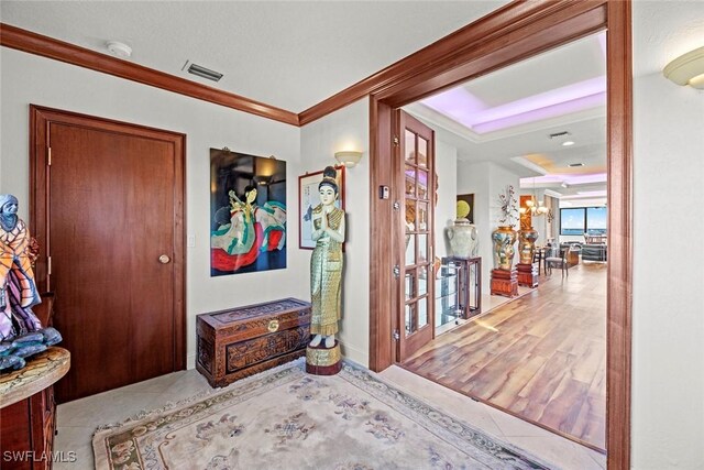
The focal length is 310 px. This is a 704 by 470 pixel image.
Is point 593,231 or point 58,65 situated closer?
point 58,65

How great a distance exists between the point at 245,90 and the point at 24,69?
1418 millimetres

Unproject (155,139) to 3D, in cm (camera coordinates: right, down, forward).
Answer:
(-160, -78, 252)

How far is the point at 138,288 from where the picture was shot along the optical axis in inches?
96.3

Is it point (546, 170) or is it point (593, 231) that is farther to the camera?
point (593, 231)

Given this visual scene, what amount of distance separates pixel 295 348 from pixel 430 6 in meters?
2.71

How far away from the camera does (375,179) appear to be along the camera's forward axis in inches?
102

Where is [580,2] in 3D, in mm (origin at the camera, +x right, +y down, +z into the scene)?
(1131, -1150, 1533)

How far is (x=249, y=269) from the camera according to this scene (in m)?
3.05

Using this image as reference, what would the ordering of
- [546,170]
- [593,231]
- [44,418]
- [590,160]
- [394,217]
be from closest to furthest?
1. [44,418]
2. [394,217]
3. [590,160]
4. [546,170]
5. [593,231]

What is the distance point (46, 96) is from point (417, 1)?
2467 millimetres

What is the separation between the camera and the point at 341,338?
2.93 metres

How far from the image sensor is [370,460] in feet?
5.31

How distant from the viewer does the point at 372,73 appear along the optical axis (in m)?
2.48

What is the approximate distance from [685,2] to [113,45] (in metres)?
3.06

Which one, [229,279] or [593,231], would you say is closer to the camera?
[229,279]

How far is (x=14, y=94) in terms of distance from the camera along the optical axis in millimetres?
1975

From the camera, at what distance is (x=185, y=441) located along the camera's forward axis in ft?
5.75

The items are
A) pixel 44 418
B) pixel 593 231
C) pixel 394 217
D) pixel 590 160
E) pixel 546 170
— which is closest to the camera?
pixel 44 418

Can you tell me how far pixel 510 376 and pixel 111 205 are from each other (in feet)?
11.2

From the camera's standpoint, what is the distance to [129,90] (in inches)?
93.7

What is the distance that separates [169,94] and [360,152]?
1.65 m

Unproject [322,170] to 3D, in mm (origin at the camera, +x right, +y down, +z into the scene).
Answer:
(-292, -651, 3102)
